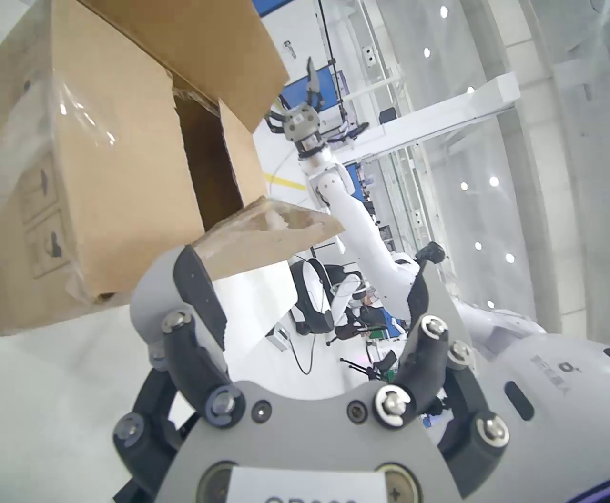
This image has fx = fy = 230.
**From the camera's point of view, which is nearer: pixel (523, 264) or pixel (285, 25)?**
Pixel (285, 25)

**is the camera less than 370 cm away from pixel (379, 93)
Answer yes or no.**
No

**Pixel (134, 224) is how far from the camera? Roughly is fine.**
Roughly 16 cm

**Estimate depth: pixel (452, 112). Roughly is fine.**
Roughly 460 cm

**Work out how far pixel (249, 300) is from the camera's viewpoint. Roughly is fine.**
Roughly 56 cm

**Taking depth into account, what's the distance between pixel (285, 25) and pixel (481, 233)? Roughly is fine.**
Roughly 635 cm

**Determine the distance from pixel (523, 264) to pixel (452, 112). Roughly is fine.**
Roughly 397 cm

